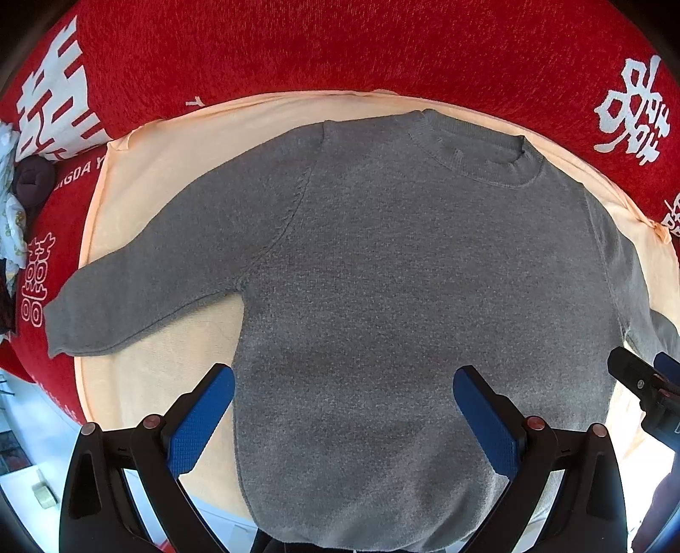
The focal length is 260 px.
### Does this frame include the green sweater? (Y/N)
N.

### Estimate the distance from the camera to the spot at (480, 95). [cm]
19.6 cm.

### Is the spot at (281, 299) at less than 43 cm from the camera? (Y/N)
Y.

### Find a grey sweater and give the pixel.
(383, 272)

